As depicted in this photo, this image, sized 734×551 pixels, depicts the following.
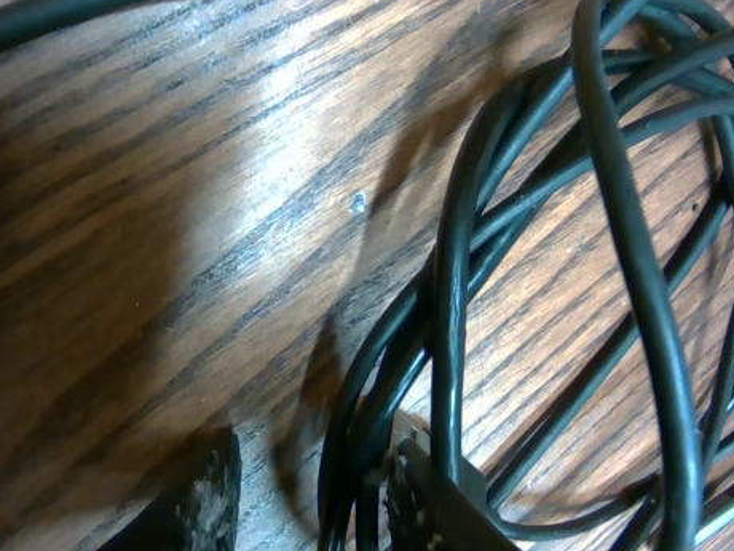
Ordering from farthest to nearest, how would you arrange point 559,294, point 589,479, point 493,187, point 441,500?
1. point 589,479
2. point 559,294
3. point 493,187
4. point 441,500

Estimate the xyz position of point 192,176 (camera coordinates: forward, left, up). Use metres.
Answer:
(0.079, 0.027, 0.015)

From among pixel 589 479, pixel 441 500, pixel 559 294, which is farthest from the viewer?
pixel 589 479

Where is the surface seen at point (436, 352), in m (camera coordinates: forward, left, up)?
(0.087, -0.011, -0.013)

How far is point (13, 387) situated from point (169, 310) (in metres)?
0.03

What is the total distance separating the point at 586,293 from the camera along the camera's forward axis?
0.404ft

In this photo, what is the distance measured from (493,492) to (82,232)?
106 mm

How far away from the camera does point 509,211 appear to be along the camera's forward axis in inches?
3.73

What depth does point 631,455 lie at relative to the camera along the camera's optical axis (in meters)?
0.15

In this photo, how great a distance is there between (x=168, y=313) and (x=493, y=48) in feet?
0.24

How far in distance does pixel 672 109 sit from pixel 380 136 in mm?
56

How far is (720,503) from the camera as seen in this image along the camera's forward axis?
0.17 metres

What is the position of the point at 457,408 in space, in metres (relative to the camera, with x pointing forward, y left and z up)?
(0.086, -0.015, -0.022)

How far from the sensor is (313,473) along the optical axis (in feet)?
0.34

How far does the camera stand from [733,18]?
0.12 m

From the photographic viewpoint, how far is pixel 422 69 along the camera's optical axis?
0.299ft

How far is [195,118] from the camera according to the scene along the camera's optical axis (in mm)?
77

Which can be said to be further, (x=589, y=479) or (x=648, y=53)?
(x=589, y=479)

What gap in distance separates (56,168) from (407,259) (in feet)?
0.20

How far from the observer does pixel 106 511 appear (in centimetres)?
8.6

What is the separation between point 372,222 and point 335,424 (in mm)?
38

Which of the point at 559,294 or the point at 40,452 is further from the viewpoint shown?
the point at 559,294

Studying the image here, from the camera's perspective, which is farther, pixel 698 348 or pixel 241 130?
pixel 698 348
